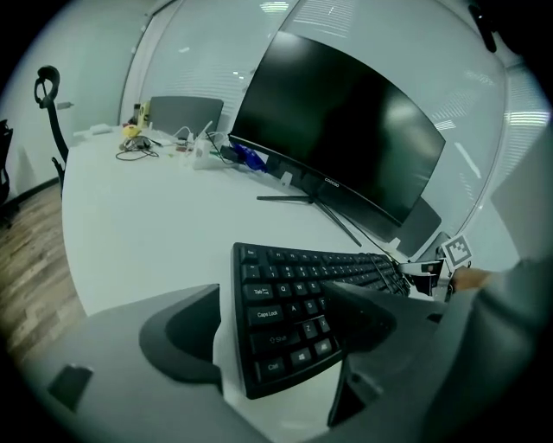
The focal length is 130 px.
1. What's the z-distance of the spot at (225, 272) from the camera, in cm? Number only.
14.9
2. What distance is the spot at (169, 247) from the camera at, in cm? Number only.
14.0
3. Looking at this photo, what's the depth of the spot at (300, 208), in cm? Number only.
38.5
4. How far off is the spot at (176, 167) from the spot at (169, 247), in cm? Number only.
28.9
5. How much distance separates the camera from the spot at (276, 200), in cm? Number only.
36.4
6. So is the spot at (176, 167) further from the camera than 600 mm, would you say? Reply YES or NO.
NO
